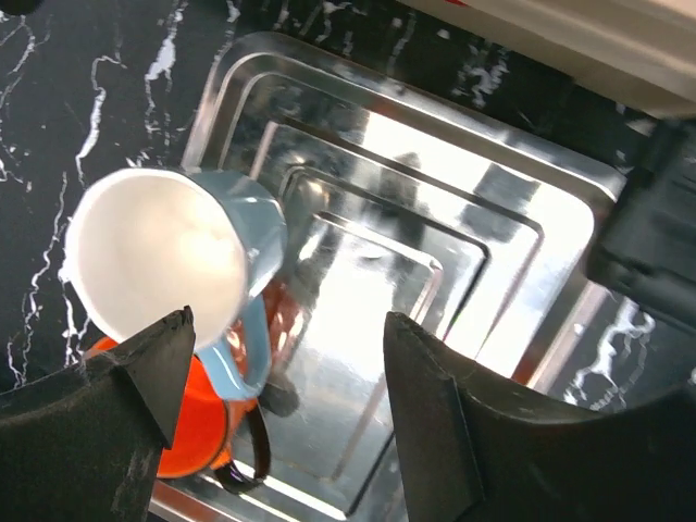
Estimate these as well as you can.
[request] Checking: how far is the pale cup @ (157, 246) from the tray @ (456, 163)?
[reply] Roughly 17.4 centimetres
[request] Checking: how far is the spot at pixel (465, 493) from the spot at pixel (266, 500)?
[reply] Roughly 31.4 centimetres
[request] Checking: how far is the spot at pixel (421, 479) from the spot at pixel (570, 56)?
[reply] Roughly 18.9 centimetres
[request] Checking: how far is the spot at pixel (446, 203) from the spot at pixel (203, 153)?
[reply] Roughly 15.2 centimetres
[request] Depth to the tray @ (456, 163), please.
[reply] Roughly 27.9 centimetres
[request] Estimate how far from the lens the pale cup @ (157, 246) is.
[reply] Roughly 19.0 centimetres
